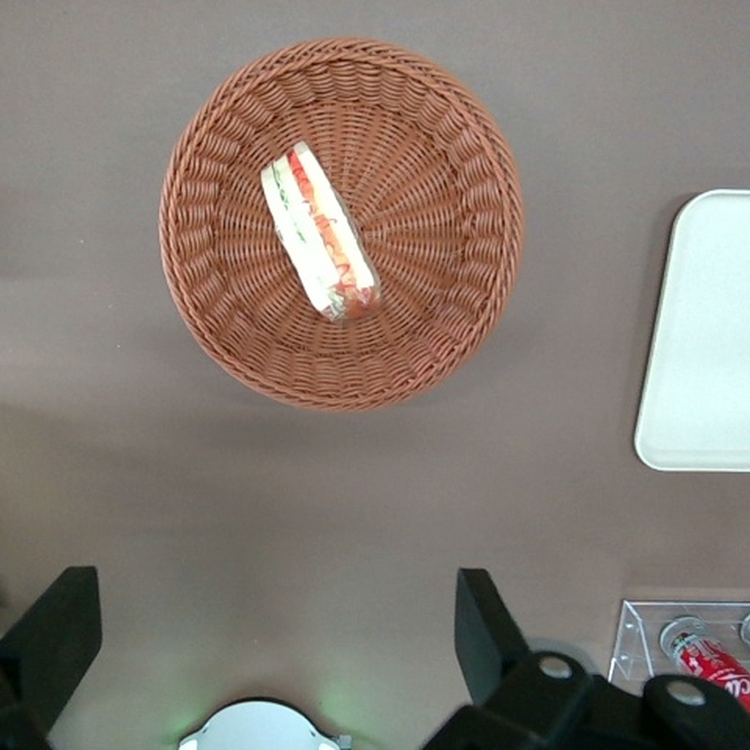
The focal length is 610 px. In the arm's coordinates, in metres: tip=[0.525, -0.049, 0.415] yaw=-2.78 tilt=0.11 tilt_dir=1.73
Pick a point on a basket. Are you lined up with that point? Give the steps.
Basket: pixel (228, 311)
Going straight down, the gripper lands at: (320, 322)
Error right in the picture ≈ -0.081 m
Error up in the picture ≈ 0.012 m
Picture right, in the arm's axes = (cos(yaw), sin(yaw)) = (cos(-2.78), sin(-2.78)) = (-0.935, -0.354)
Picture up, in the arm's axes = (-sin(yaw), cos(yaw)) = (0.354, -0.935)
Move = error right · picture right + error up · picture up = -0.081 · (-0.935, -0.354) + 0.012 · (0.354, -0.935) = (0.080, 0.017) m
Goal = tip + move = (0.525, -0.049) + (0.080, 0.017) = (0.605, -0.032) m
Distance to move = √(0.080² + 0.017²) = 0.082 m
Lined up (within 0.02 m)? 0.082 ≥ 0.02, so no
